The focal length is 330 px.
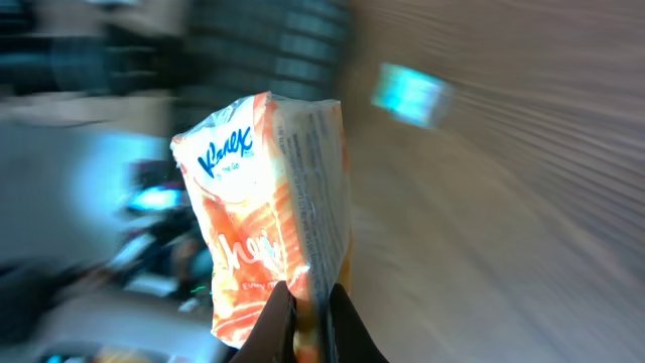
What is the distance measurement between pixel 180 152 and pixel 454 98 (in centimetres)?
29.7

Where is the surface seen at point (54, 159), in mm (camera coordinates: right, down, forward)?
(-1665, -127, 2036)

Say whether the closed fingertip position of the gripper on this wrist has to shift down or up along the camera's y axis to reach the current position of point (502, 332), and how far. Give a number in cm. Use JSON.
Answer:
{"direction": "down", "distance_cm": 8.6}

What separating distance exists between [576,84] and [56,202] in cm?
261.7

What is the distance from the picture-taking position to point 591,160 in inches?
8.66

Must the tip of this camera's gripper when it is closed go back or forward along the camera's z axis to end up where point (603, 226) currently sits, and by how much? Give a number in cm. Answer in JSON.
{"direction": "forward", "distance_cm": 11.4}

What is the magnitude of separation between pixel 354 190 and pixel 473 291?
23.0 cm

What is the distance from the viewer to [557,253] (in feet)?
0.757

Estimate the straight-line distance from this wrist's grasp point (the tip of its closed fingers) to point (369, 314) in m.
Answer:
0.351

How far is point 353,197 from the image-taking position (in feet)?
1.583

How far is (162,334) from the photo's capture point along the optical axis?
1.311ft

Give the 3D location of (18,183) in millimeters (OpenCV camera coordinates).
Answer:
(-1857, 18, 1998)

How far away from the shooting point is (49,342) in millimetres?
344

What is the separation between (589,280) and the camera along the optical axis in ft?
0.696

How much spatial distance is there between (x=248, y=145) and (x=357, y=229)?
0.381m

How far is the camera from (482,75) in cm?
30.9

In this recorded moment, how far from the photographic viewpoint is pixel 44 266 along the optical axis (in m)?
0.379

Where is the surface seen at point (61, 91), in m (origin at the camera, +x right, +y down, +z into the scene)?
(-0.262, -0.090, 0.330)

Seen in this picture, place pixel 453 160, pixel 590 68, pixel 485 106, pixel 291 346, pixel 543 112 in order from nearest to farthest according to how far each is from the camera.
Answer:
pixel 291 346 → pixel 590 68 → pixel 543 112 → pixel 485 106 → pixel 453 160

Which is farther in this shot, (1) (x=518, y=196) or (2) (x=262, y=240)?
(1) (x=518, y=196)

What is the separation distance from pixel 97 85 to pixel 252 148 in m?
0.318

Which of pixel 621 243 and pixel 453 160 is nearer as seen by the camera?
pixel 621 243

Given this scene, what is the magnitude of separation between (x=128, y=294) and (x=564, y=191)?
0.465 meters

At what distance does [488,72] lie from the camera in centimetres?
30.2

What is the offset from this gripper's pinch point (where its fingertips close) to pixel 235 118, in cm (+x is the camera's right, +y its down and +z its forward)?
(-2.5, -5.3, 0.4)

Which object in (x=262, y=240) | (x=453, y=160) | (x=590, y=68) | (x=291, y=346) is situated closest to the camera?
(x=291, y=346)

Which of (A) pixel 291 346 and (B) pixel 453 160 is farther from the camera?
(B) pixel 453 160
